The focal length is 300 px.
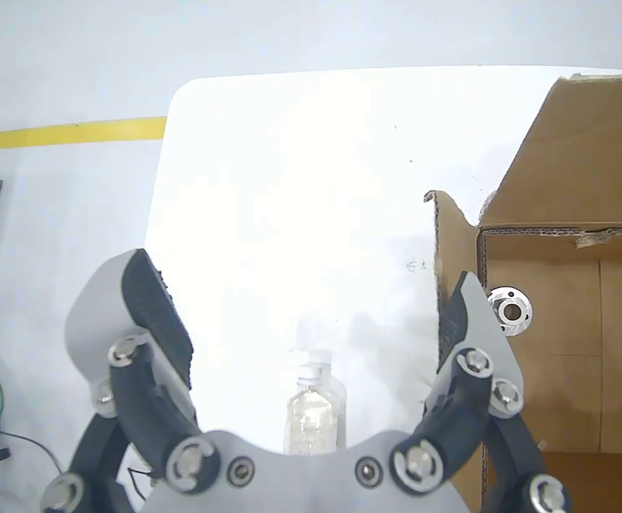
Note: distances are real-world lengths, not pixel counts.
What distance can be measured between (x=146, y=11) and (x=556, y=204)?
1.859 metres

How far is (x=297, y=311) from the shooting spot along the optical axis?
0.407m

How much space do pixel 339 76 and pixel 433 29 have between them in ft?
3.087

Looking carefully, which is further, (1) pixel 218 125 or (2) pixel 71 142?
(2) pixel 71 142

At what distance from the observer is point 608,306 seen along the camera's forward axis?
330 mm

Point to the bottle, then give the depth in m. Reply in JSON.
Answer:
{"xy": [311, 411], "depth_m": 0.349}

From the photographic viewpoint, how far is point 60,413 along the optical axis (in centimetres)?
114.5

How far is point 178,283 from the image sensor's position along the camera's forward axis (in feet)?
1.469

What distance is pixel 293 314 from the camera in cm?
40.7

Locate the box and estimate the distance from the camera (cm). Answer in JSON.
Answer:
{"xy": [610, 174], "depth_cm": 16.5}

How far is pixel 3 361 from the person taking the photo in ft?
4.038

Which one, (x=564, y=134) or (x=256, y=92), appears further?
(x=256, y=92)

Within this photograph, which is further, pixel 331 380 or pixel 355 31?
pixel 355 31

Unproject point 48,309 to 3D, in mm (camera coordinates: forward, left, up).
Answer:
(1222, 1117, -226)

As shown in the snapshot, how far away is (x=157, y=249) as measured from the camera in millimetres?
463

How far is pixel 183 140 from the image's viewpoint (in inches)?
18.94

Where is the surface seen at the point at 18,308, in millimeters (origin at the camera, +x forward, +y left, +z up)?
(1253, 1297, -229)

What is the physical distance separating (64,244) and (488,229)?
1574 mm

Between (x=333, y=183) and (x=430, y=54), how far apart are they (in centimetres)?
97.8
